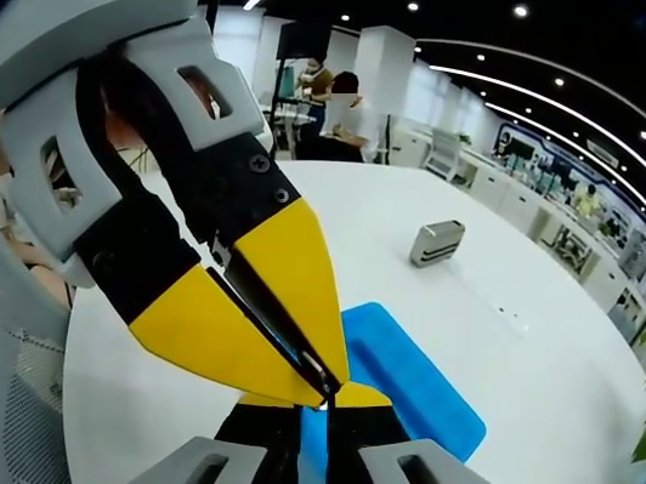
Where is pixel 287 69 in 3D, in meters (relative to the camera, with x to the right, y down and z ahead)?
(-0.235, -1.208, 1.489)

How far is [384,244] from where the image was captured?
0.447 metres

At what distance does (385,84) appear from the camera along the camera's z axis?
10.147 feet

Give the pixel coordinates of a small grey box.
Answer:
(437, 240)

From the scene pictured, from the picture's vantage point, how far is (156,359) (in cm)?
19.0

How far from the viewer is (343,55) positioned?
11.834ft

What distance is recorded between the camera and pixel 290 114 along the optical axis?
78.16 inches

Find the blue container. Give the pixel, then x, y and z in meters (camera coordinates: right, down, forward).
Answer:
(413,396), at (0.087, 0.143, 0.199)

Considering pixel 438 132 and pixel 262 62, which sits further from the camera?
pixel 262 62

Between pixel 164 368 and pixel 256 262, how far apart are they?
0.706ft

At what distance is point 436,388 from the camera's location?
0.593 feet

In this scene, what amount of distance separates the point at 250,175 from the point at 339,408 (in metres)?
0.080

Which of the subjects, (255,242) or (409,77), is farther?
(409,77)

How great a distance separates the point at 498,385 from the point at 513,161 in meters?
5.025

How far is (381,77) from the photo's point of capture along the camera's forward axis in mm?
2993

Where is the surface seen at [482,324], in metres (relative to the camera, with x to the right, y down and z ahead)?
(0.241, 0.120, 0.317)

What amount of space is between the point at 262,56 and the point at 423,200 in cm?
409.1

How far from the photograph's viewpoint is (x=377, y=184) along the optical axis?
71.7cm

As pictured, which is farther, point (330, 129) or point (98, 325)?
point (330, 129)
